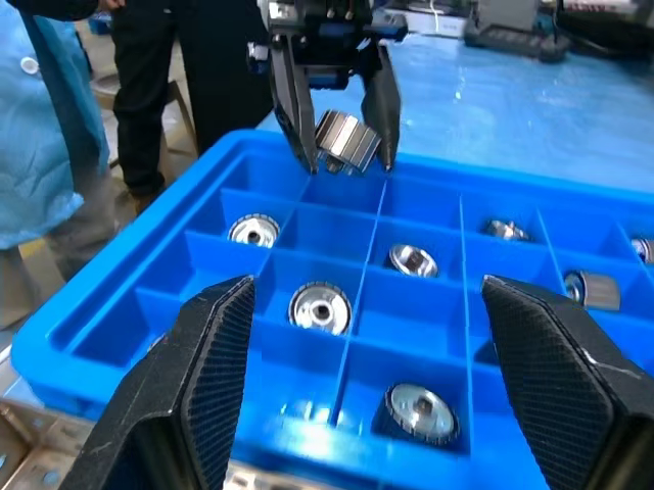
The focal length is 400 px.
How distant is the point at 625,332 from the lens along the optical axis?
0.692 feet

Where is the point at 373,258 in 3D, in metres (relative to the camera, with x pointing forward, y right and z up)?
(0.262, 0.034, -0.007)

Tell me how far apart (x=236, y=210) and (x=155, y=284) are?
3.37 inches

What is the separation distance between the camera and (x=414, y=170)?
0.936 feet

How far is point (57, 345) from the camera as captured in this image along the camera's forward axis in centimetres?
16.1

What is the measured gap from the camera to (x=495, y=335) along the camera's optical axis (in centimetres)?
9.7

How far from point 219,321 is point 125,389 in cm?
1.9

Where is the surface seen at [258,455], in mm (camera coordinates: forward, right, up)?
(136, -21, -71)

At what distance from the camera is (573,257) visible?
0.804 ft

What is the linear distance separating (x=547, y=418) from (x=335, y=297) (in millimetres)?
146

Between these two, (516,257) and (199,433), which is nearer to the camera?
(199,433)

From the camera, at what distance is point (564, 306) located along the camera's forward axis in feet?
0.25

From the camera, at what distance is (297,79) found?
0.659ft

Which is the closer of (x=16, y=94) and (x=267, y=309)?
(x=267, y=309)

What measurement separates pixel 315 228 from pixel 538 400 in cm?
20.6

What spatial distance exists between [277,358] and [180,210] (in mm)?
106

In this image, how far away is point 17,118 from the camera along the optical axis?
477 millimetres

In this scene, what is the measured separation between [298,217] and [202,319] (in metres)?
0.20

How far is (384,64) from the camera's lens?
0.22m

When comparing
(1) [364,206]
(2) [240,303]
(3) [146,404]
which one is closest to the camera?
(3) [146,404]

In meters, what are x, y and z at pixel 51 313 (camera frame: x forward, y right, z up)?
(0.164, -0.111, -0.027)

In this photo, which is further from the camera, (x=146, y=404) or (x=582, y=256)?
(x=582, y=256)

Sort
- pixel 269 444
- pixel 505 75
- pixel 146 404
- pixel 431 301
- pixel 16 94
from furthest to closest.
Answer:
pixel 505 75 → pixel 16 94 → pixel 431 301 → pixel 269 444 → pixel 146 404
